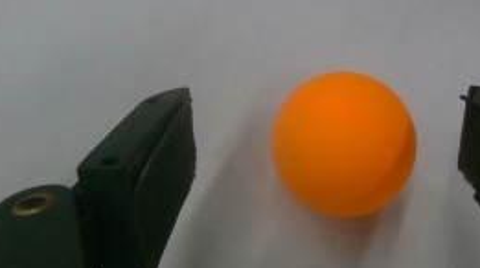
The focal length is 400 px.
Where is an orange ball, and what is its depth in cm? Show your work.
Pixel: (344, 131)
Endpoints: (292, 93), (394, 194)
Size in the image = sqrt((394 - 292)**2 + (194 - 93)**2) = 144 px
Physical size ~ 3.7 cm
Depth = focal length * physical size / size in the image = 400 * 3.7 / 144 = 10.3 cm
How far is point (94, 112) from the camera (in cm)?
13.4
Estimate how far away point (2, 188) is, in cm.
11.7
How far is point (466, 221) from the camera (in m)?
0.125
